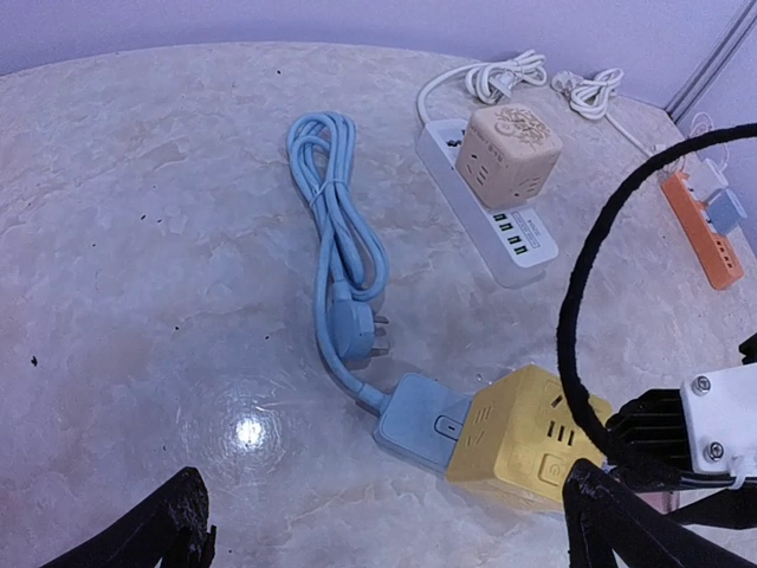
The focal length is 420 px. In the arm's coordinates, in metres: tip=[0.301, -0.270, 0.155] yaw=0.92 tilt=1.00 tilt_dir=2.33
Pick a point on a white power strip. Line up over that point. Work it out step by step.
White power strip: at (513, 241)
Going straight down, the gripper lands at: (324, 498)
Error right in the image: about 0.131 m
Error up in the image: about 0.174 m
Image right, in the arm's axes = (cos(yaw), sin(yaw)) = (cos(0.92), sin(0.92)) = (0.606, 0.796)
Image up, in the arm's axes = (-sin(yaw), cos(yaw)) = (-0.796, 0.606)
Move = error right * image right + error up * image up = 0.131 * (0.606, 0.796) + 0.174 * (-0.796, 0.606) = (-0.059, 0.210) m
New position = tip + move = (0.301, -0.270) + (-0.059, 0.210) = (0.242, -0.060) m
Length of the move = sqrt((-0.059)^2 + 0.210^2) = 0.218 m
Lined up before moving (within 0.02 m)? 0.218 >= 0.02, so no
